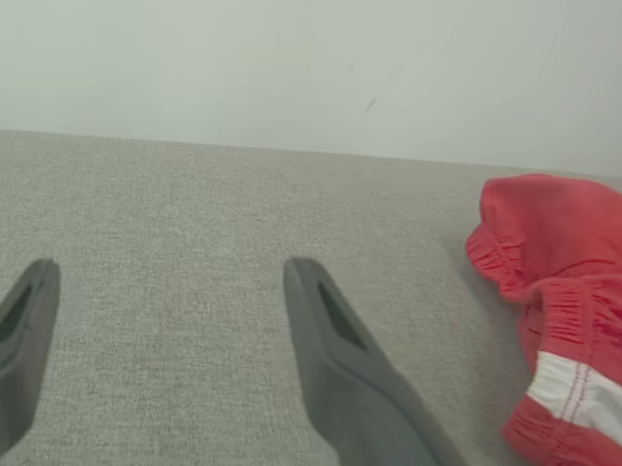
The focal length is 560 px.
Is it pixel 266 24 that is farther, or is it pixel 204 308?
pixel 266 24

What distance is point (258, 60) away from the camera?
610mm

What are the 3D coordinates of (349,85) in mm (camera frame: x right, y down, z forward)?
(38, -161, 652)

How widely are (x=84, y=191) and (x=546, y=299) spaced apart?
0.25 meters

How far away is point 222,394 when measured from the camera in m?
0.23

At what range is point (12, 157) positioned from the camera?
0.36 metres

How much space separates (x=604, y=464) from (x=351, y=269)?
14.3cm

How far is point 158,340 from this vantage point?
239mm

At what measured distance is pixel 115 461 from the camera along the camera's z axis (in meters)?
0.19

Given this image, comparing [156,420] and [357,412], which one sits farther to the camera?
[156,420]

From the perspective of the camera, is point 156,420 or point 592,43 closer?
point 156,420

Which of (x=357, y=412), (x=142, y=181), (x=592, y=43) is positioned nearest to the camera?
(x=357, y=412)

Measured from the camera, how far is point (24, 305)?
0.289ft

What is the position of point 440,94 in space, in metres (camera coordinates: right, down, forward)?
(0.137, -0.153, 0.685)

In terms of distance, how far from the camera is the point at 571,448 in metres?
0.22

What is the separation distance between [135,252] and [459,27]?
0.49 meters

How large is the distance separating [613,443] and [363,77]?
497 mm

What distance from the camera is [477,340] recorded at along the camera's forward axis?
29.7 centimetres

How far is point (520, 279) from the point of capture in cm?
32.2

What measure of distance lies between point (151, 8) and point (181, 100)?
9.9cm

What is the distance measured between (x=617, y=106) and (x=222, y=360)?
26.19 inches

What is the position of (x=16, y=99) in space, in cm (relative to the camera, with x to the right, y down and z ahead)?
(-31.1, -14.7, 55.3)

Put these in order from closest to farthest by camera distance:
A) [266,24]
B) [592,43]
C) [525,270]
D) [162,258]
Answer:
[162,258] < [525,270] < [266,24] < [592,43]
